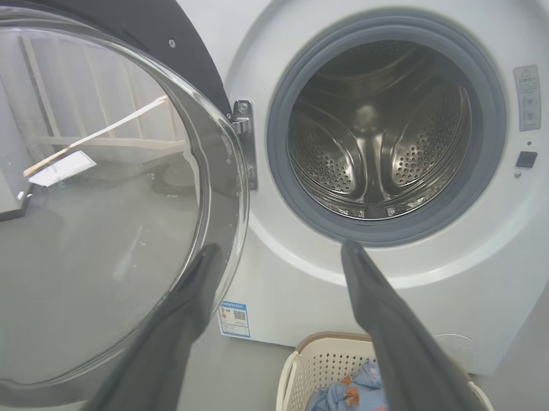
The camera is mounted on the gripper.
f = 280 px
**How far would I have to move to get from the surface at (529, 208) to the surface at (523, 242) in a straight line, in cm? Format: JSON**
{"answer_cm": 5.4}

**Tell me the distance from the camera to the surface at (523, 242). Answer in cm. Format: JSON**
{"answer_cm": 39.7}

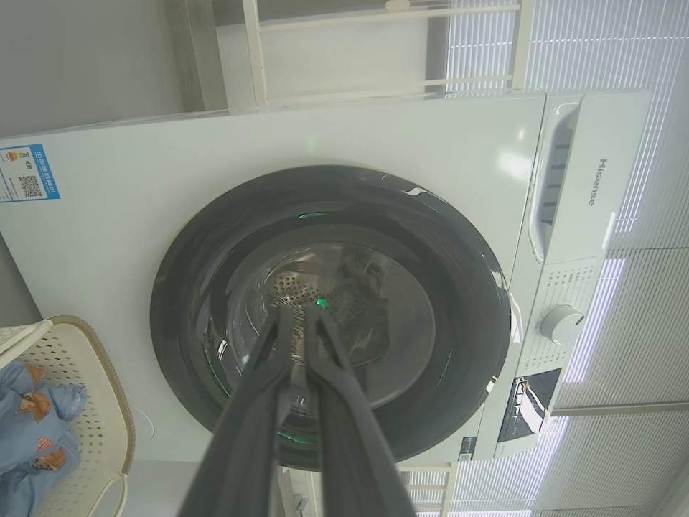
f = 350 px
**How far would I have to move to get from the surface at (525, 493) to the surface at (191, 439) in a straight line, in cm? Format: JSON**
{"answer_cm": 243.3}

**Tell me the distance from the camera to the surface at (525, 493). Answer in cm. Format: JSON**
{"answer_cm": 220.0}

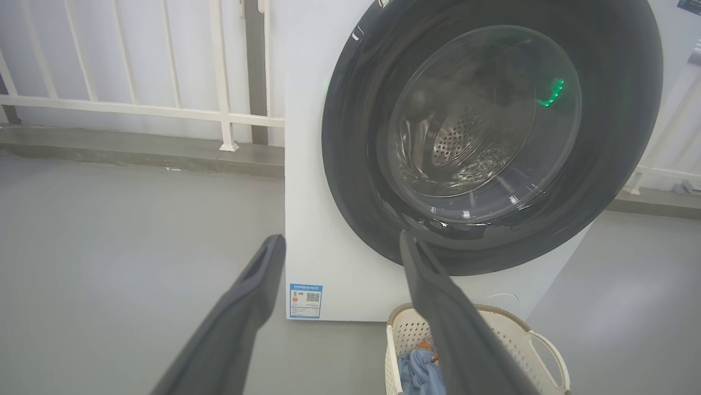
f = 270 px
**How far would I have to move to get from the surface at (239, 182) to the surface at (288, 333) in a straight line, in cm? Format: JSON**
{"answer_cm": 81.3}

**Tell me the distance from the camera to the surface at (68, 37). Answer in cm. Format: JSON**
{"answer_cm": 98.6}

